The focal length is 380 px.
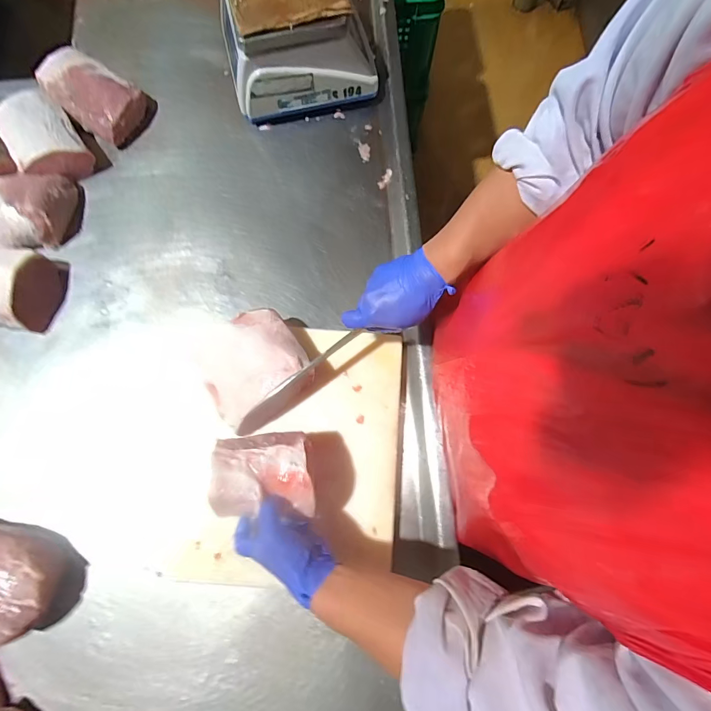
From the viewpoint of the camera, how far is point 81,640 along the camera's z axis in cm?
53.4

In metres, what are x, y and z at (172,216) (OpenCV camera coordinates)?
(-0.329, -0.251, 0.683)

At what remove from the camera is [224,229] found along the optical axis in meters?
0.673

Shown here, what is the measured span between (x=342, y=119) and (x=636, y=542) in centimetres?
80.4

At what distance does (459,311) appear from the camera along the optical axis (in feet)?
1.366

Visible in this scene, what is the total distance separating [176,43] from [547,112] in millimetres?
784

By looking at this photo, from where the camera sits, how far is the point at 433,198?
174.6 cm

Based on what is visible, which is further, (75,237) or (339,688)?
(75,237)

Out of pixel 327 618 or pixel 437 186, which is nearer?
pixel 327 618

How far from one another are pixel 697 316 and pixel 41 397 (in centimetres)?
81.1

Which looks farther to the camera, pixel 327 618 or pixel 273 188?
pixel 273 188

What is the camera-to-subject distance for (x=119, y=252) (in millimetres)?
663

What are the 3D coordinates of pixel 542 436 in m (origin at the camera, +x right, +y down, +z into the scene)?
(0.122, 0.053, 0.248)

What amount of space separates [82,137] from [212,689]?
92.1 cm

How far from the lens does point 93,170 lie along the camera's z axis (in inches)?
27.28

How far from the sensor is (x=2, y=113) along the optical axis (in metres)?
0.662

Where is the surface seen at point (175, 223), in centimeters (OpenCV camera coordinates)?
(-32.3, -23.6, 67.8)

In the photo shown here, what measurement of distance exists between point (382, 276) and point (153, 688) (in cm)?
63.5

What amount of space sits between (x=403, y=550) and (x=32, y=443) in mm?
610

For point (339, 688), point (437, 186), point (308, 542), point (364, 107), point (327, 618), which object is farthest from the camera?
point (437, 186)

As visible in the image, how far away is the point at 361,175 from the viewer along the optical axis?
0.717 m

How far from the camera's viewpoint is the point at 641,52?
27.5 cm

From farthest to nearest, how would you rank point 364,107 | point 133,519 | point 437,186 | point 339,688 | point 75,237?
1. point 437,186
2. point 364,107
3. point 75,237
4. point 133,519
5. point 339,688
